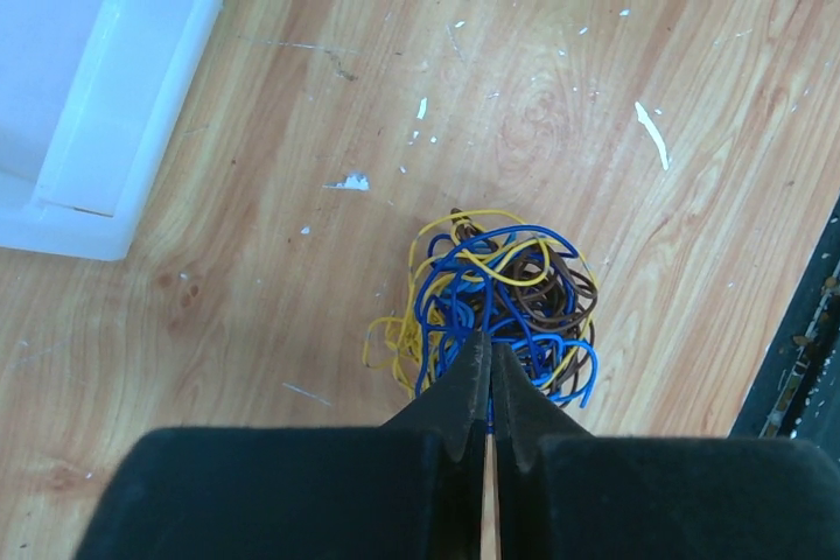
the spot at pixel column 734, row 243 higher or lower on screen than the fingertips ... Higher
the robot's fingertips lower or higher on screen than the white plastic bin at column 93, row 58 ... Lower
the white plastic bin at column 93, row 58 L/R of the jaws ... Left
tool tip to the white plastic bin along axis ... 6 cm
